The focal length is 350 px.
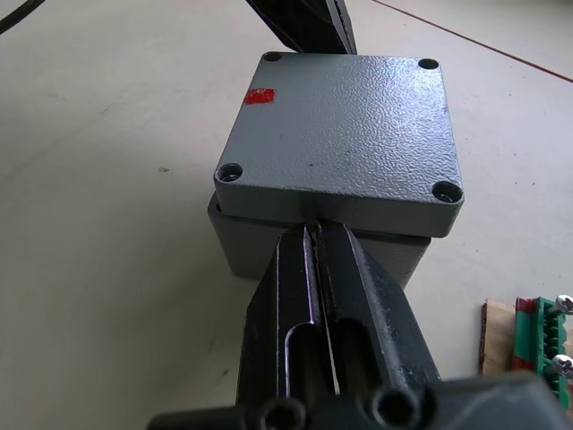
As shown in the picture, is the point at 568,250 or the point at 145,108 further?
the point at 145,108

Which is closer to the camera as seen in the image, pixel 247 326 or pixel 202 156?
pixel 247 326

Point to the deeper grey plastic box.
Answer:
[269, 246]

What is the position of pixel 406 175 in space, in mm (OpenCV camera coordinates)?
(32, -10, 92)

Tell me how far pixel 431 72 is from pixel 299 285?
0.325 feet

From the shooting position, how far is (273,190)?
0.092 m

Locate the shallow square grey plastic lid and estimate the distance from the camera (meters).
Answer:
(345, 135), 0.104 meters

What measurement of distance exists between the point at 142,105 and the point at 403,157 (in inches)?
6.71

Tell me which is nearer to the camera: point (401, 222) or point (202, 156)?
point (401, 222)

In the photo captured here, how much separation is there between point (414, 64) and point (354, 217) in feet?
0.239

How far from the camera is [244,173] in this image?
0.095 meters

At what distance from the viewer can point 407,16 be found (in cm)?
28.8

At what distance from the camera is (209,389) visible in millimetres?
112

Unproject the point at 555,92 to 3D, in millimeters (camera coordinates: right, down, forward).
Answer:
(177, -80, 226)

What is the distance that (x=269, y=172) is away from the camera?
95 millimetres

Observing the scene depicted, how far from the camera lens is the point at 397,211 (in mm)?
90

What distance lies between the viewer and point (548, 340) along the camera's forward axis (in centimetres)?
11.2

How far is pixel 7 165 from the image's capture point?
0.177 meters

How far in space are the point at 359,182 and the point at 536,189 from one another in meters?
0.135
